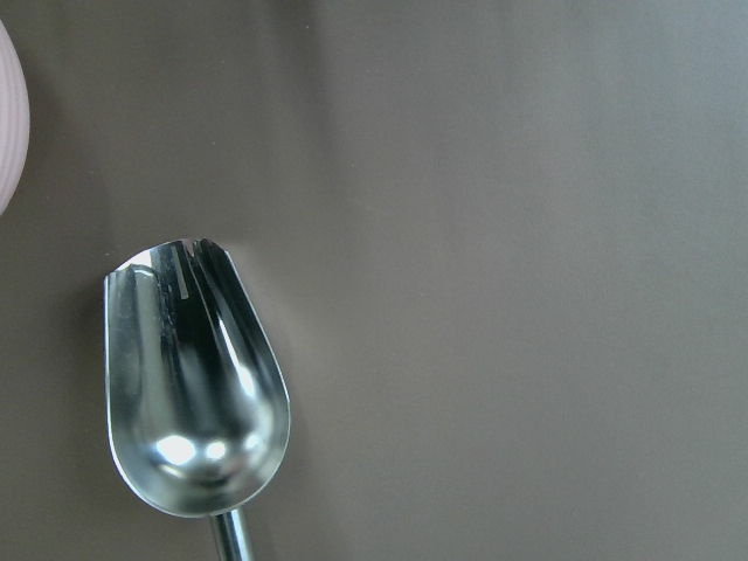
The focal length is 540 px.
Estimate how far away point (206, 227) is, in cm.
31.2
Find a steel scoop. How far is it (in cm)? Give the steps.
Position in the image: (192, 385)
Opposite edges: (189, 242), (203, 517)
Apparent span = sqrt((203 - 189)^2 + (517 - 242)^2) = 275 px
Real span ≈ 14.7 cm
Distance from the camera = focal length * real span / apparent span = 540 * 14.7 / 275 = 28.9 cm
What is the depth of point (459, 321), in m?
0.324
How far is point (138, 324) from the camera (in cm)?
29.3
